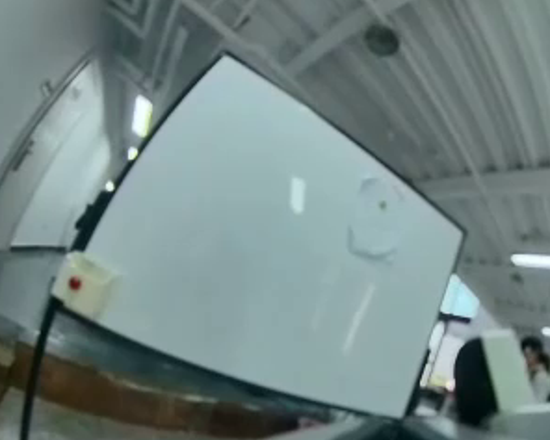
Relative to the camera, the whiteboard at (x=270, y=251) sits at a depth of 0.88 m.
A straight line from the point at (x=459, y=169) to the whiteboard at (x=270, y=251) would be 2.34 m long.
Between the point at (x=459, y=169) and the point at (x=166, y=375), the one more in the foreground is the point at (x=166, y=375).
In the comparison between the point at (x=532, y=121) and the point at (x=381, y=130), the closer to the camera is the point at (x=532, y=121).
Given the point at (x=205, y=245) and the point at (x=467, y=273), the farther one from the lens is the point at (x=467, y=273).
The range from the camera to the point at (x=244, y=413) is 1.90 m.
